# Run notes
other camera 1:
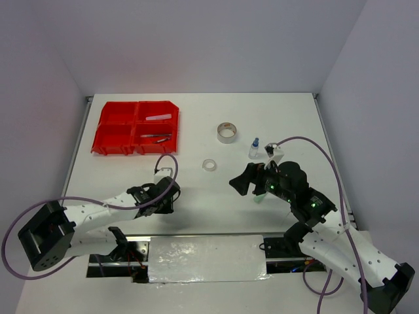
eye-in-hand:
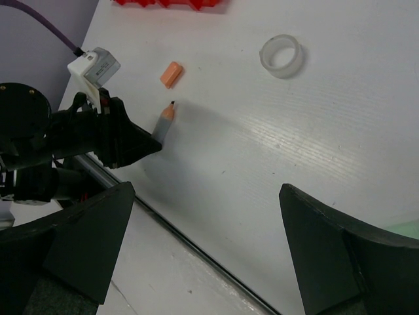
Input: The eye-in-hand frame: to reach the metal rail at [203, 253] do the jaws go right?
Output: nope
